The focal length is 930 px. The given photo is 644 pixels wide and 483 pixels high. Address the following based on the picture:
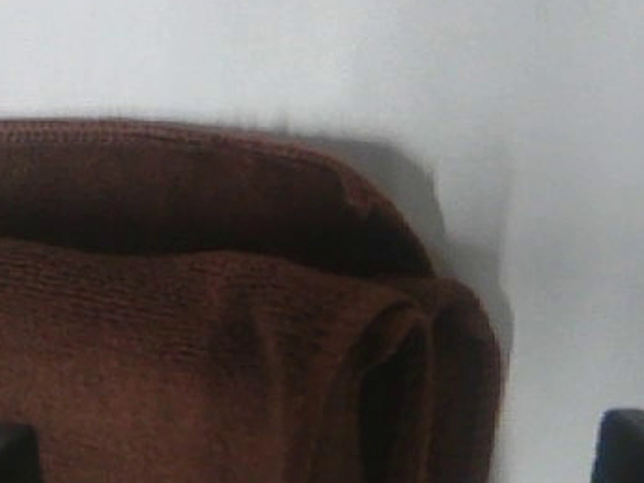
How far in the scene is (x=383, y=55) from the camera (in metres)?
0.180

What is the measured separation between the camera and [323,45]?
0.184 metres

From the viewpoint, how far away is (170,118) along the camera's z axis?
0.652ft

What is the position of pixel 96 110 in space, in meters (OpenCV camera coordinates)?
(-0.050, -0.029, 0.205)

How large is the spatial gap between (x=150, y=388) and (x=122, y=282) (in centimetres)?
2.2

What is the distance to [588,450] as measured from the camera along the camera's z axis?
0.177 m

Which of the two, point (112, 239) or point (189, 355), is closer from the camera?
point (189, 355)

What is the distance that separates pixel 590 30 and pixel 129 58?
0.311 feet

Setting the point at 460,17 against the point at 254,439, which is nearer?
the point at 254,439

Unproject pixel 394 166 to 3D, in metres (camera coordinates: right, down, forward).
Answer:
(0.014, -0.015, 0.183)

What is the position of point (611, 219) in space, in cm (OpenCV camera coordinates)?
(5.2, -0.4, 16.9)

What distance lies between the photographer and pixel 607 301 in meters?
0.172

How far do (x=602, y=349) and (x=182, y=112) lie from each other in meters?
0.097

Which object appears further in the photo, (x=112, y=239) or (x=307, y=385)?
(x=112, y=239)

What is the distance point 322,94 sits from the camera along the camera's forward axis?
0.186 meters

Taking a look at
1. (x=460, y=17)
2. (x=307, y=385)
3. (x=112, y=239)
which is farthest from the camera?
(x=112, y=239)

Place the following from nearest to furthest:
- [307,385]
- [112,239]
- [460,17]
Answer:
1. [307,385]
2. [460,17]
3. [112,239]

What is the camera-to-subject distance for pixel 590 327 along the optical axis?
174 millimetres

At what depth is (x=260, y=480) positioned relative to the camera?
148 millimetres

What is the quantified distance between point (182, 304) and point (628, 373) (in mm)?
82

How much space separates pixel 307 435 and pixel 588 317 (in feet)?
0.199

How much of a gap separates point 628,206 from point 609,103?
19 millimetres

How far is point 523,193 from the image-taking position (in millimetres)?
174
